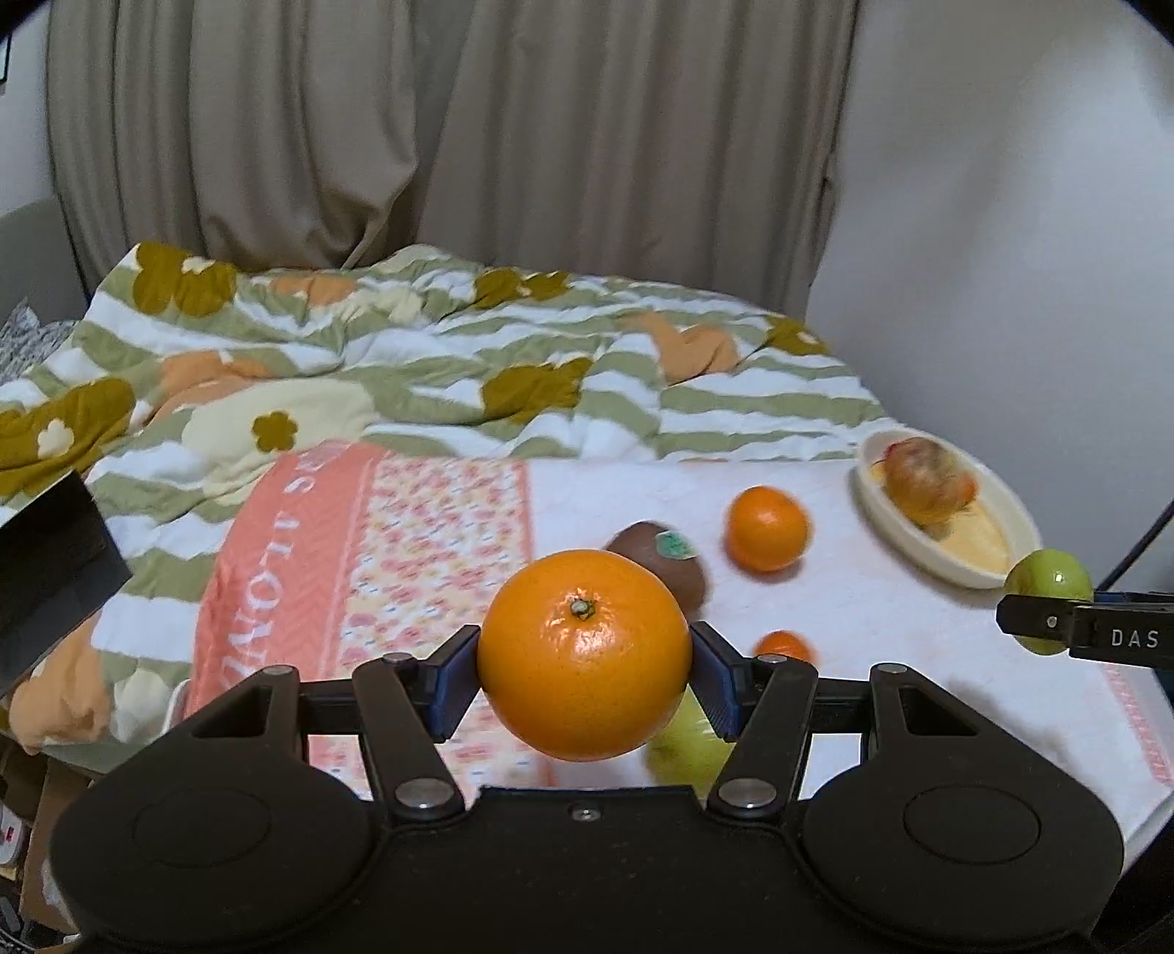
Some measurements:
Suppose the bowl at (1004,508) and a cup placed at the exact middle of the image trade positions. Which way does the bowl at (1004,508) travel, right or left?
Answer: left
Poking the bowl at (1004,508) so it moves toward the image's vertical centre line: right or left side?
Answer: right
